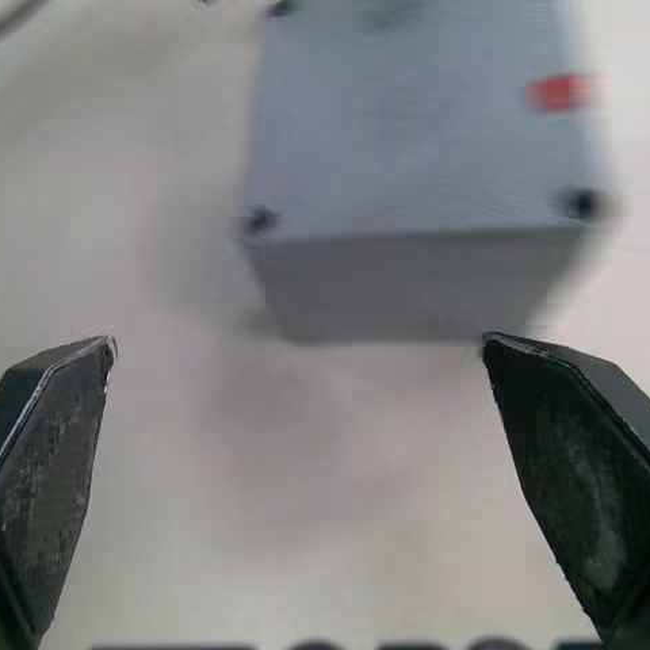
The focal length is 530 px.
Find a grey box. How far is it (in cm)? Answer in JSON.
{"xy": [420, 203], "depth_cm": 10.4}
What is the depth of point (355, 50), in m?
0.12
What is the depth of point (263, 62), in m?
0.13
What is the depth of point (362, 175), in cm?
11.0
